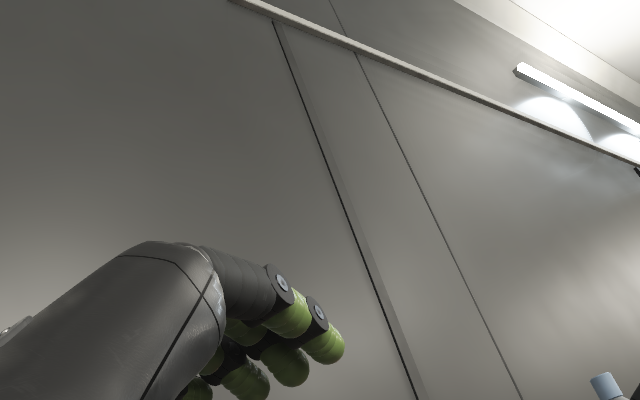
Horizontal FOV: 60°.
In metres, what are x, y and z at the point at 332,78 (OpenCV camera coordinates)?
(0.024, -0.236, 1.082)

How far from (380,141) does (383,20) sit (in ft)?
1.802

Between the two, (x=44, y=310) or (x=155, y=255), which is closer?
(x=44, y=310)

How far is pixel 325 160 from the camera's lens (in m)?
0.890

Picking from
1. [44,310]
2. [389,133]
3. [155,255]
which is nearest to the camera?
[44,310]

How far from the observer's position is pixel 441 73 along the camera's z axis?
147.6 centimetres

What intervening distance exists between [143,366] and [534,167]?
1496 mm

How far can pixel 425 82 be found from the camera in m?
1.366

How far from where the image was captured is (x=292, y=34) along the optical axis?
1.094 meters

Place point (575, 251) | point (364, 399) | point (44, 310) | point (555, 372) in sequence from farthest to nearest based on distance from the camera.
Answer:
point (575, 251) → point (555, 372) → point (364, 399) → point (44, 310)

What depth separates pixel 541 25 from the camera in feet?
7.864

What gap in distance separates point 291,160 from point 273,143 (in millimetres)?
37

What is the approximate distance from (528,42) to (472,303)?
1.793 m

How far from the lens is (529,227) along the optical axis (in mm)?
1212

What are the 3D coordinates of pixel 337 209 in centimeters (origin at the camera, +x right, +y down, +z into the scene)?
(2.6, 1.4, 83.3)

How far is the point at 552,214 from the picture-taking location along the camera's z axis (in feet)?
4.394

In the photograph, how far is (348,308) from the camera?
718mm

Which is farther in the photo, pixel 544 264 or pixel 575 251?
pixel 575 251

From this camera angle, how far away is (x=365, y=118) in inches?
41.86

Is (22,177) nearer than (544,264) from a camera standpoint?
Yes

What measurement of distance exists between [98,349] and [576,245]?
4.524 feet

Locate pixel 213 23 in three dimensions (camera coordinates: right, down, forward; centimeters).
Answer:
(-18.0, -29.8, 94.3)

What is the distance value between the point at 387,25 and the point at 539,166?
1.810ft
